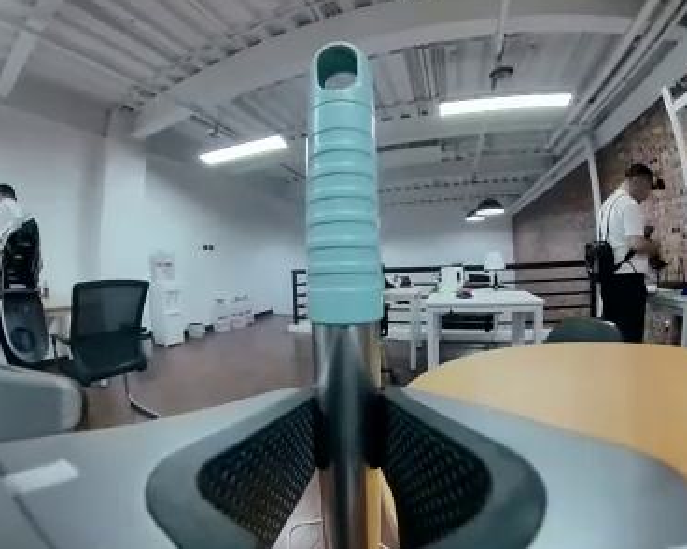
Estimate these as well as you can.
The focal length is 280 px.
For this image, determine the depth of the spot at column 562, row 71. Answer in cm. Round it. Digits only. 200
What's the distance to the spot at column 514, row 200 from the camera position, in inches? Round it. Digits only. 190
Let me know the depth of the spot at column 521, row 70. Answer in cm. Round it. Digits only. 212
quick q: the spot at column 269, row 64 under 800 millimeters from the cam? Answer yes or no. No
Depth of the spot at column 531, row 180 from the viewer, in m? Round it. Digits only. 4.53
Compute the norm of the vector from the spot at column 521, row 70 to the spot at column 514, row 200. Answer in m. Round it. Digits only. 3.18
